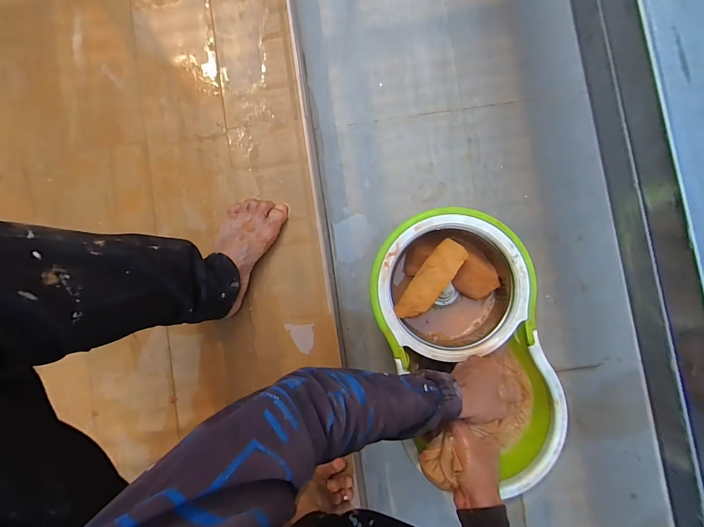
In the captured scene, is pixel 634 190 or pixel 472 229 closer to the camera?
pixel 634 190

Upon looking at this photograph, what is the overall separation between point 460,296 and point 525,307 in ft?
0.36

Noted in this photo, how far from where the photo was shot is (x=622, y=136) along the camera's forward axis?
40.5 cm

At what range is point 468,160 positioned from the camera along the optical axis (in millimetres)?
779

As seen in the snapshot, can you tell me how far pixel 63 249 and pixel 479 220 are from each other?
0.51 meters

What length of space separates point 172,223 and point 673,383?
29.57 inches

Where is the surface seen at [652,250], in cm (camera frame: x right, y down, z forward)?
(33.8, -1.4, 38.8)

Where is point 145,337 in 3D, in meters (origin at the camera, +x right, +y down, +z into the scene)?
(-0.372, 0.133, 0.622)

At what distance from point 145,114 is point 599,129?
732 mm

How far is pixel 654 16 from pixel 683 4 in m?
0.03

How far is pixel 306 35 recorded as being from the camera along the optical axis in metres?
0.80

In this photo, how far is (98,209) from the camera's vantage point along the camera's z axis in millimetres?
628

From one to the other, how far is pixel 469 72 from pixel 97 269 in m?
0.82

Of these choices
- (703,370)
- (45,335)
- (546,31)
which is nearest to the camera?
(45,335)

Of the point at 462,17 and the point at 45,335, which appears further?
the point at 462,17

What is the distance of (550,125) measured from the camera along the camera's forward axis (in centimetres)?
75.3

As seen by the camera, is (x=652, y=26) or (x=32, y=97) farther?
(x=32, y=97)

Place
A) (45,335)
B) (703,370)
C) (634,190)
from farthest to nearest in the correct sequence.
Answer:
(634,190)
(703,370)
(45,335)

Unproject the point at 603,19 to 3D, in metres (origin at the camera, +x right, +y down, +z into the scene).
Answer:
(0.301, -0.292, 0.413)

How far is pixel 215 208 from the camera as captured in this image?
628 millimetres

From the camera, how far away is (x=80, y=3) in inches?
25.87

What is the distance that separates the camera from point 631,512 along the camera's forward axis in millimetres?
766

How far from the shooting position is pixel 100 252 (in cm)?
34.4
